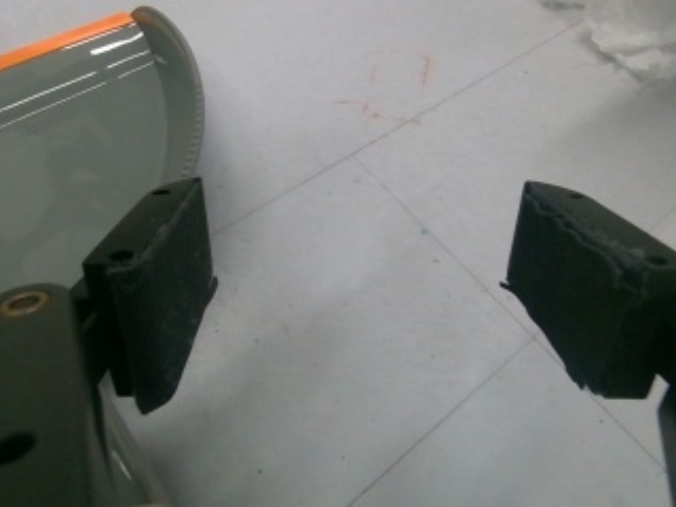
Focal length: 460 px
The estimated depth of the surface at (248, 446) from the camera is 12.7 centimetres.
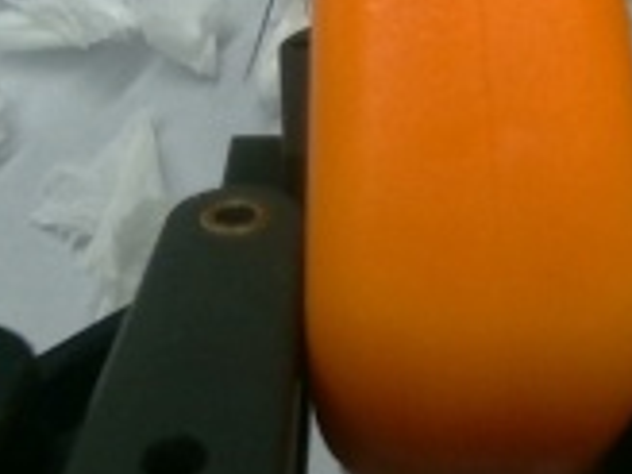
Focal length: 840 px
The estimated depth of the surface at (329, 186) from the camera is 6.9 centimetres.
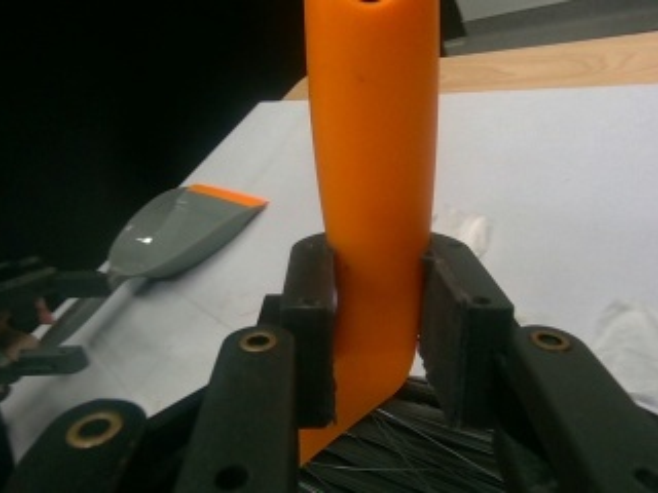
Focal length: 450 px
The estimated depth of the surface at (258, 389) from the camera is 6.1 centimetres.
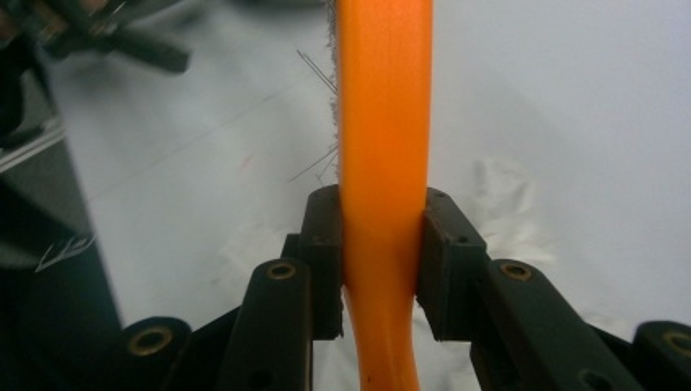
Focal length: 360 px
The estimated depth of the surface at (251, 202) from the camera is 24.4 centimetres.
